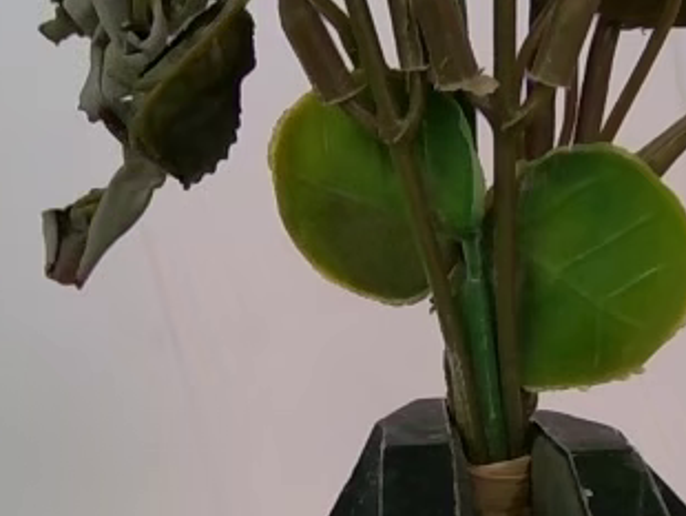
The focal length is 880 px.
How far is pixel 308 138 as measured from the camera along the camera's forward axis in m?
0.097

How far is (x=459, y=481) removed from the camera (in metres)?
0.076

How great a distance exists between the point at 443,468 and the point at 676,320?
0.029m

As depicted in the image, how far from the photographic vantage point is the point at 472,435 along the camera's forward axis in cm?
8.8

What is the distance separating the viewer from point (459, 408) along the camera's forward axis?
0.090 meters

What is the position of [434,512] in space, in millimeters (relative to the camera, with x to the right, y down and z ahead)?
(8, 21, 71)

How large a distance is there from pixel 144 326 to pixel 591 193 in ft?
2.085

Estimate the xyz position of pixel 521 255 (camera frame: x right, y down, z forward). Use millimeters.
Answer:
(18, 0, 88)

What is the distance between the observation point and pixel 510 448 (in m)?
0.088

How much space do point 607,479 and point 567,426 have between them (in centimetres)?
1.1

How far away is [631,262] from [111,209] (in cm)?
6.3

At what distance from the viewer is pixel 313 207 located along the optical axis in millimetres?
96

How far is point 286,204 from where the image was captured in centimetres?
9.9

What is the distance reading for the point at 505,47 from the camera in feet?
0.295

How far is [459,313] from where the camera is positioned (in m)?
0.089

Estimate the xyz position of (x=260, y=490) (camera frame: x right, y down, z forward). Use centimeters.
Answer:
(-6.4, 18.2, 67.6)
